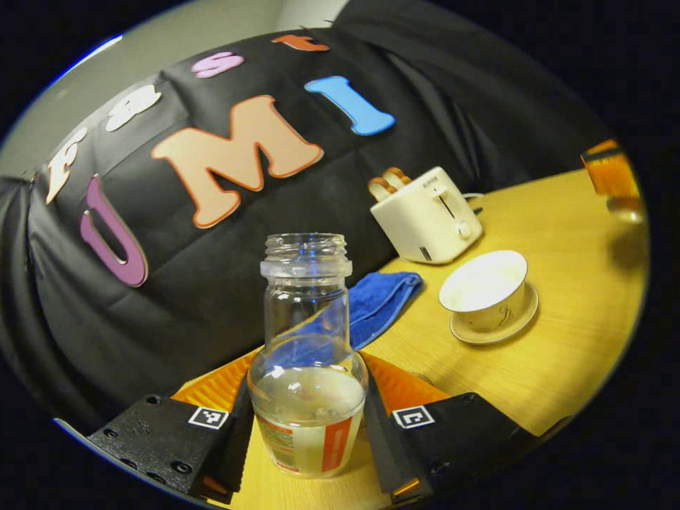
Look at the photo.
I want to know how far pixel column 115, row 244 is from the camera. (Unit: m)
0.334 m

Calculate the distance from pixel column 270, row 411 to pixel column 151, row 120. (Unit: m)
0.748 m

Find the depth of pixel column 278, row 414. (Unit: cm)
7.2 cm

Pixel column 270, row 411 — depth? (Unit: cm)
7.3 cm

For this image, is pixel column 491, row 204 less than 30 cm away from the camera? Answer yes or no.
No

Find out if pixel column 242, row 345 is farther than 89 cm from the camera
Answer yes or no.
No

